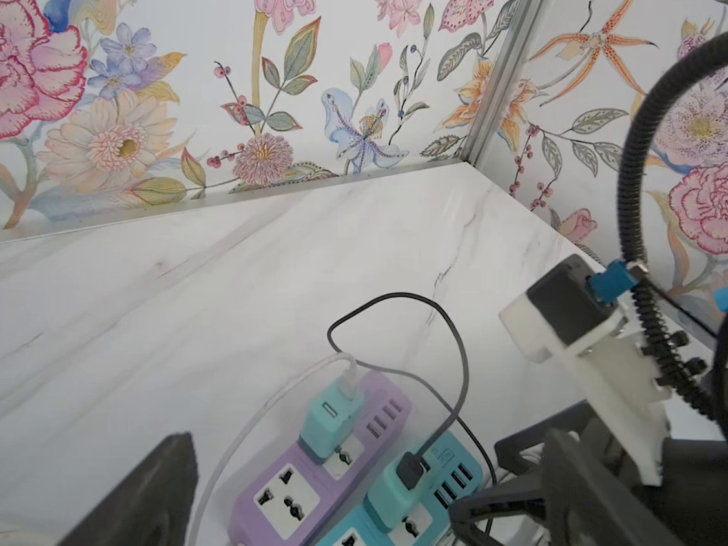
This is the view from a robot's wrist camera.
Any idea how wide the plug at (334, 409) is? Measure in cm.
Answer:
3.4
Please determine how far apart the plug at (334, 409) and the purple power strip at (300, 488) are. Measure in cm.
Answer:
5.4
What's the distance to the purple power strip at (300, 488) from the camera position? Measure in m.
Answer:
0.300
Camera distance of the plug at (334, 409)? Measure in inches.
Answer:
12.0
